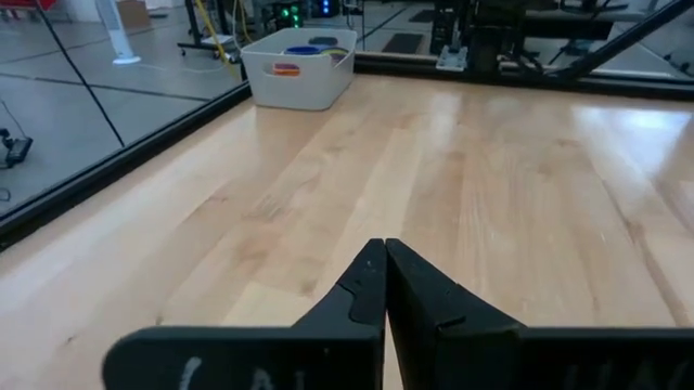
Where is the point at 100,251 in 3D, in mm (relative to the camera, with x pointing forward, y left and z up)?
(278, 200, -43)

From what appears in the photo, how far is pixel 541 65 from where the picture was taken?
609 millimetres

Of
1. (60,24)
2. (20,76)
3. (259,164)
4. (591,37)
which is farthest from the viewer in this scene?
(60,24)

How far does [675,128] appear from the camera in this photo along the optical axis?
0.472 meters

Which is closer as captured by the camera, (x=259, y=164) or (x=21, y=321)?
(x=21, y=321)

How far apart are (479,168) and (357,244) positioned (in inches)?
7.21

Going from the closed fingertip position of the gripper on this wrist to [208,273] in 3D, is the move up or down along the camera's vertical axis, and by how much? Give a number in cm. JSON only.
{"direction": "down", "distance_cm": 3.7}

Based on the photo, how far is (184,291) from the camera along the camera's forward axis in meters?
0.245

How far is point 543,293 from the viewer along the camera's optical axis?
244mm

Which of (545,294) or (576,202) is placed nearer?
(545,294)

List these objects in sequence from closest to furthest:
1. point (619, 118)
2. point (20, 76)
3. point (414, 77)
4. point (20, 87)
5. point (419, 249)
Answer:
1. point (419, 249)
2. point (619, 118)
3. point (414, 77)
4. point (20, 87)
5. point (20, 76)

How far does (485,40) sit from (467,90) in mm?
92

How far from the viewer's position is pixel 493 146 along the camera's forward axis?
0.430m

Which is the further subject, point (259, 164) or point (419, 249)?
point (259, 164)

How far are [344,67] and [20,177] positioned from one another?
2433mm

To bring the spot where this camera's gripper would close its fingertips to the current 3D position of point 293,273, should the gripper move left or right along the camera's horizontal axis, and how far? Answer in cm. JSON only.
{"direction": "left", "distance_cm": 5.2}

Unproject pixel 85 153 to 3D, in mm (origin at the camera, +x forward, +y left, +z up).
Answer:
(2278, 1736, 296)

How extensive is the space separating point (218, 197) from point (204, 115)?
0.204 m

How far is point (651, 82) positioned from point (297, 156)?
59.7 centimetres

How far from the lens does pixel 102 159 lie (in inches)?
14.34

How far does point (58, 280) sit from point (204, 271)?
10.5cm

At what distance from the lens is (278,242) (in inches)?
11.36

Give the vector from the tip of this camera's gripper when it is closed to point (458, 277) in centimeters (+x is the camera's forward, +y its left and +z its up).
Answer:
(14.6, -6.9, -3.9)

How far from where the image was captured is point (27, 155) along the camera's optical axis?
2.254 metres

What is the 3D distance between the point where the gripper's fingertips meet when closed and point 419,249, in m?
0.179

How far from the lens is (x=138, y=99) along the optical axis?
303.8cm

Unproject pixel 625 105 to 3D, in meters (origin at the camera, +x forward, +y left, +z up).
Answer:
(0.540, -0.428, 0.145)
